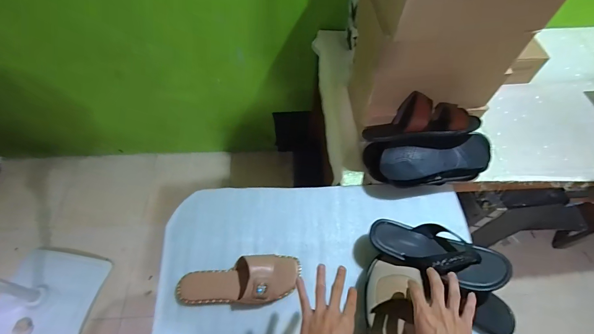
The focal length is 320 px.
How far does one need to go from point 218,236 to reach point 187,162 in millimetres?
1227

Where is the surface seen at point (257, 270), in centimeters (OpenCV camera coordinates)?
(-7.7, 20.0, 61.5)

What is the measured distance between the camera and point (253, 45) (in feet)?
4.039

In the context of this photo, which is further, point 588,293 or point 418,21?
point 588,293

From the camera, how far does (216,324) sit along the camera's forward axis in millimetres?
619

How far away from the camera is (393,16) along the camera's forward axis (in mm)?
569

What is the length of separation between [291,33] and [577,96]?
974 millimetres

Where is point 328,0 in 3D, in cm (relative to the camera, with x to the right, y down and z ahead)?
(10.2, -54.7, 103.8)

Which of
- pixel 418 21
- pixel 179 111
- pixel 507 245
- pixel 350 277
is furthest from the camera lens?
pixel 179 111

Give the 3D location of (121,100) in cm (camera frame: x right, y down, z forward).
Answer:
(-100.3, -37.9, 180.4)

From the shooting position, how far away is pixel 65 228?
148.9 centimetres

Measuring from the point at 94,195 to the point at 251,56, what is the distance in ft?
3.461

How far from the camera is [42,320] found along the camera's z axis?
48.50 inches

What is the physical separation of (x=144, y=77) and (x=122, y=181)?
1.932 feet

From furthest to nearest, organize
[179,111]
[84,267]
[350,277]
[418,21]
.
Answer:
[179,111]
[84,267]
[350,277]
[418,21]

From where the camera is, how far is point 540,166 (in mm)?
822

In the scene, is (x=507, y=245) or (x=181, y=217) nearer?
(x=181, y=217)

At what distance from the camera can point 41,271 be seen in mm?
1299

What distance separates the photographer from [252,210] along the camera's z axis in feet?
2.467

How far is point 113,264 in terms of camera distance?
1.413 meters

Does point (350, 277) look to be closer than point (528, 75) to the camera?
Yes

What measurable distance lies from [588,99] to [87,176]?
82.19 inches

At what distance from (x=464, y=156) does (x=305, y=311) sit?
535 millimetres
